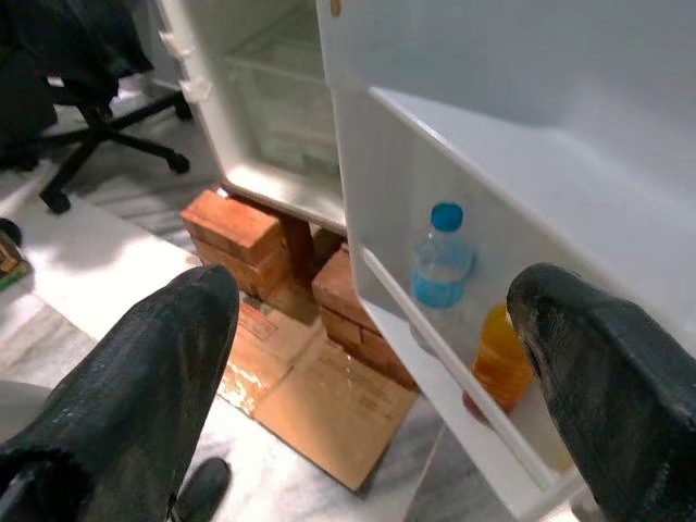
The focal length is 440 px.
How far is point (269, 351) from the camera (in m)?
0.90
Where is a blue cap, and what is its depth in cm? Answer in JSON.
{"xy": [448, 214], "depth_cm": 38.3}
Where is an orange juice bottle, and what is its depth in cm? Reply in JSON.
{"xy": [501, 369], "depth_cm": 36.2}
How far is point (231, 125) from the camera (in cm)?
83.3
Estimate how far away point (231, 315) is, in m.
0.10
